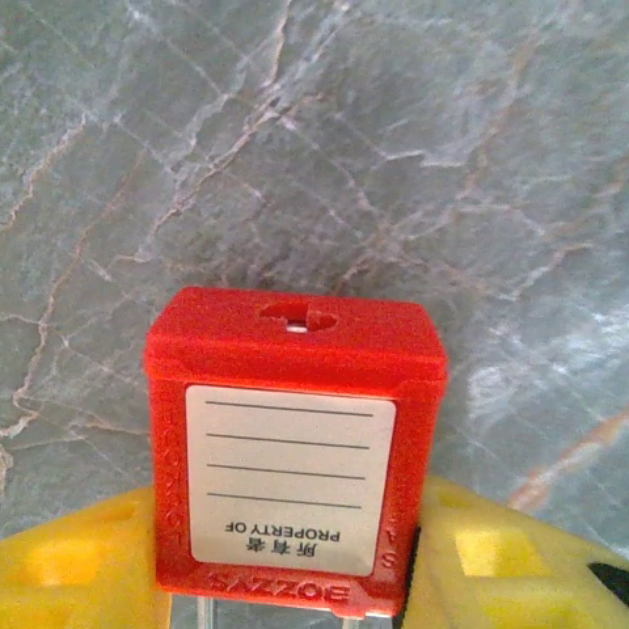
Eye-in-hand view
The red padlock has a width of 3.9 centimetres.
